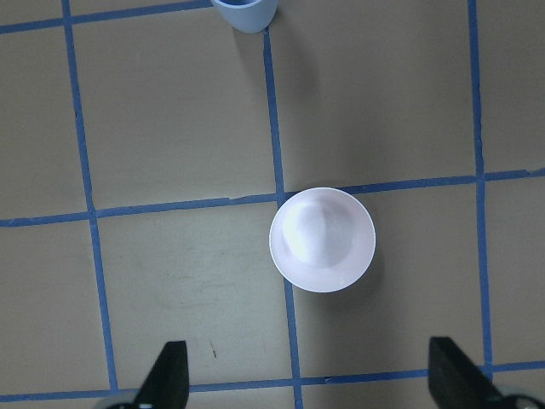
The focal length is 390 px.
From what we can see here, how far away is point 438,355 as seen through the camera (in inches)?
5.37

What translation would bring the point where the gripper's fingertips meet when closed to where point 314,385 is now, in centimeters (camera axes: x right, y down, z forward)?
(3.7, 17.3, 34.1)

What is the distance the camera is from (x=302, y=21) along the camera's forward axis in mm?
464

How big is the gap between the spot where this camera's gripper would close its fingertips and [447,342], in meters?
0.054

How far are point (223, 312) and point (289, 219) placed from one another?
5.73 inches

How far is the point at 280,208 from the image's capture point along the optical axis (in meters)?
0.442

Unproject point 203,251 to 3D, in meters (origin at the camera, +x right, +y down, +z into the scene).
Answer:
(-0.091, 0.060, 0.494)

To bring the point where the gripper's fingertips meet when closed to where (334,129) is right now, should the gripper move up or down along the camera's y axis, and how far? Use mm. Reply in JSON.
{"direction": "up", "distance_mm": 147}

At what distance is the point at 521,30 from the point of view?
1.485 ft

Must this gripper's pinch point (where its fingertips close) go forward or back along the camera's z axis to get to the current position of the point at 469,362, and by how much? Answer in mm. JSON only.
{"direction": "back", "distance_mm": 35}

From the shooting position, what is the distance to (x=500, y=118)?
1.517 ft

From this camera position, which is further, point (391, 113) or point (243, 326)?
point (243, 326)

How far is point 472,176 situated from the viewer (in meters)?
0.469

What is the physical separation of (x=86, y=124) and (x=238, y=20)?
229 millimetres

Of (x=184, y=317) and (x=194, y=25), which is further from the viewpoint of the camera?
(x=184, y=317)

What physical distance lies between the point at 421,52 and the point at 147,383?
463 mm

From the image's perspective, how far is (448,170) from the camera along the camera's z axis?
47.0cm

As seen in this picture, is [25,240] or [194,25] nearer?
[194,25]

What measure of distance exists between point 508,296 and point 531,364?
9.2cm

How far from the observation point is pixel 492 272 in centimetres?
47.8

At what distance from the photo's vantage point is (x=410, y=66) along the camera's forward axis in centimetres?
46.2

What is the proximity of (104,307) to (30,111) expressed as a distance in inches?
10.37

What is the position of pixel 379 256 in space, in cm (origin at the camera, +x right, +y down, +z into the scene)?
(12.6, 6.4, 48.3)

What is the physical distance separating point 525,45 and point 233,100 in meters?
0.346

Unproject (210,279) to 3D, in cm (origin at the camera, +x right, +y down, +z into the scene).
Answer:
(-8.2, 9.6, 49.6)
